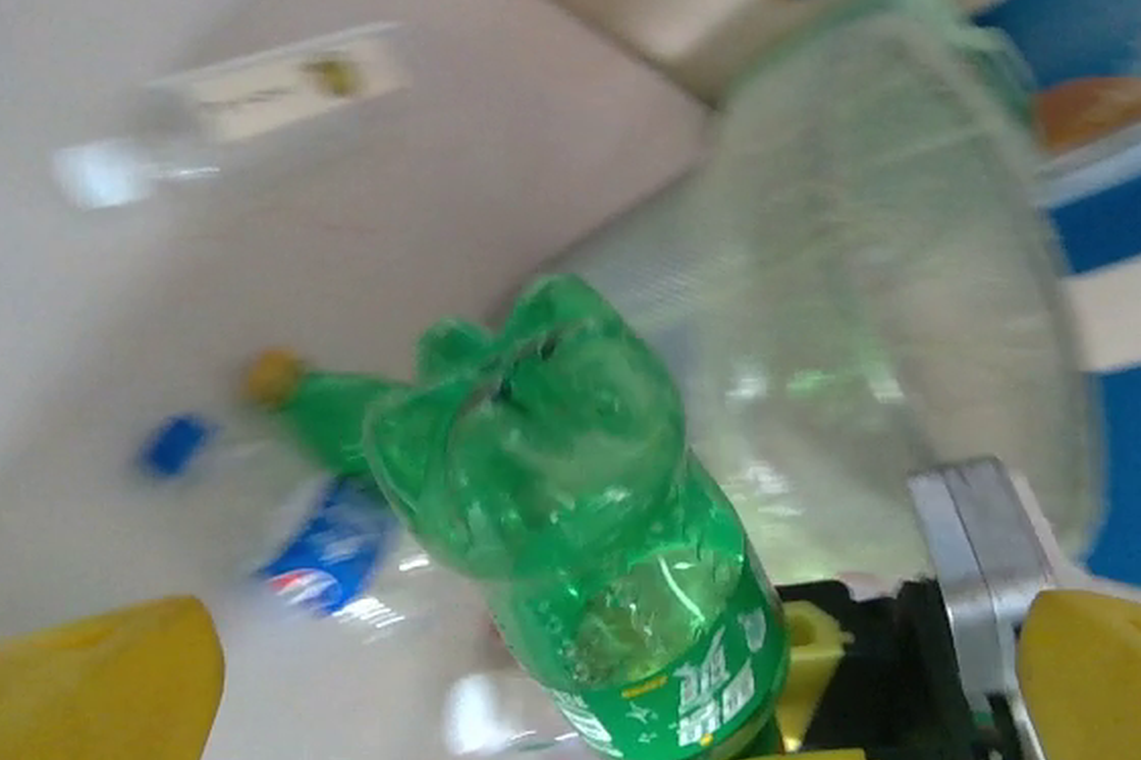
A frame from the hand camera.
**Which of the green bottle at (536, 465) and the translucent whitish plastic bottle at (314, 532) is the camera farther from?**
The translucent whitish plastic bottle.

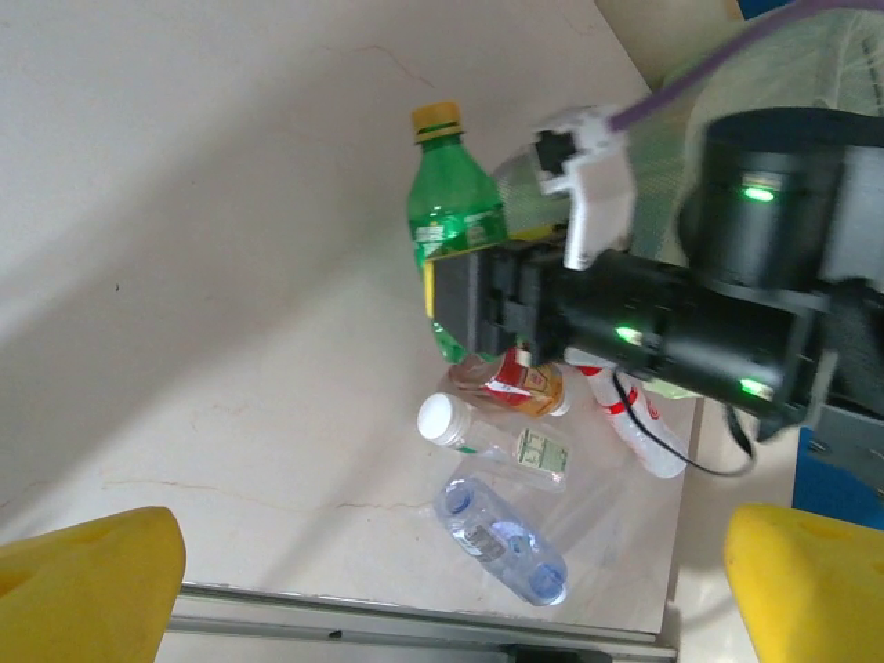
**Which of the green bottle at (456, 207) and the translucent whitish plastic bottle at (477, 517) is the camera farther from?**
The translucent whitish plastic bottle.

